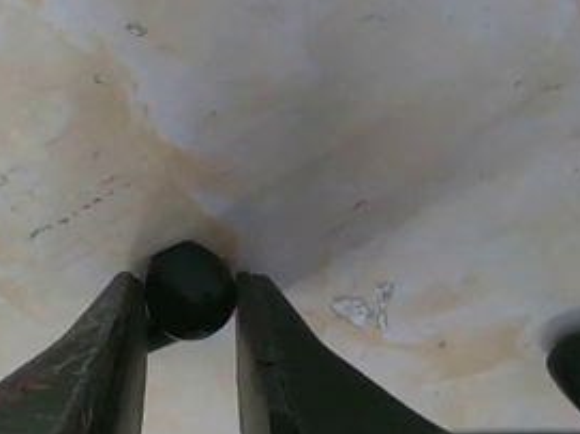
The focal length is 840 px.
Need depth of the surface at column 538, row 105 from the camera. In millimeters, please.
From the lens, the surface at column 538, row 105 is about 135 millimetres away.

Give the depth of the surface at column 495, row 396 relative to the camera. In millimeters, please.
The surface at column 495, row 396 lies at roughly 176 millimetres from the camera.

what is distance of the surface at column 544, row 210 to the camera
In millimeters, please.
The surface at column 544, row 210 has a depth from the camera of 148 millimetres.

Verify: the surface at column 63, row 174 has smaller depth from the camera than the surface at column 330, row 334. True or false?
True.

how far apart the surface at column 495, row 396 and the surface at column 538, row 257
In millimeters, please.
Measured point to point, the surface at column 495, row 396 and the surface at column 538, row 257 are 37 millimetres apart.

